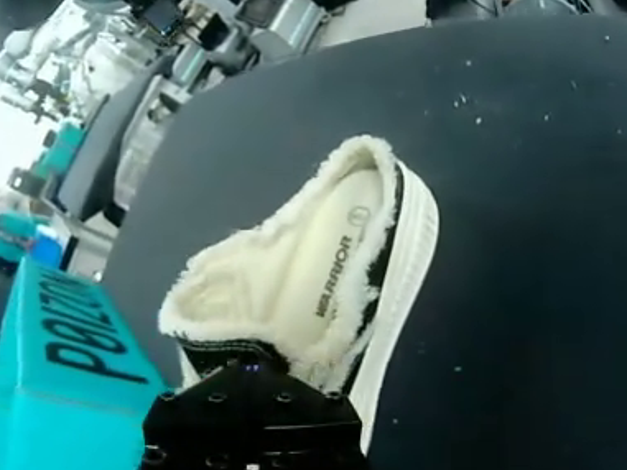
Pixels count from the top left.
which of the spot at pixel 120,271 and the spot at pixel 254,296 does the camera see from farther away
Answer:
spot at pixel 120,271
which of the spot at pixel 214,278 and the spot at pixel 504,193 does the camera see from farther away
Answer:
spot at pixel 504,193
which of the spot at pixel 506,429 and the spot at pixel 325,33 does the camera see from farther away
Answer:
spot at pixel 325,33
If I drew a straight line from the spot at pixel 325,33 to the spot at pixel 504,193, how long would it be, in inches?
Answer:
80.5
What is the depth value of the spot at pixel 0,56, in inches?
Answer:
30.1
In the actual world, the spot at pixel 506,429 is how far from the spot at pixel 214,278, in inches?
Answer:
6.5
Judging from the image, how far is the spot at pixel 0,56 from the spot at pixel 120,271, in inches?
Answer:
45.2
